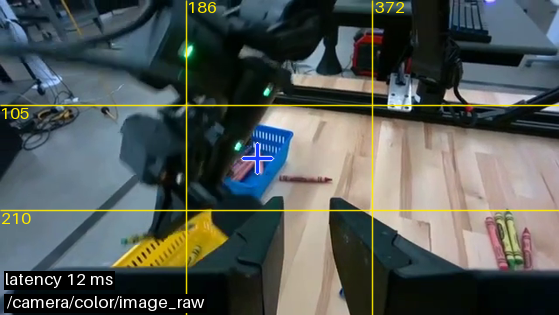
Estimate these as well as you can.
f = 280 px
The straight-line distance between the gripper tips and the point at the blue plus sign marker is 42.6 centimetres.
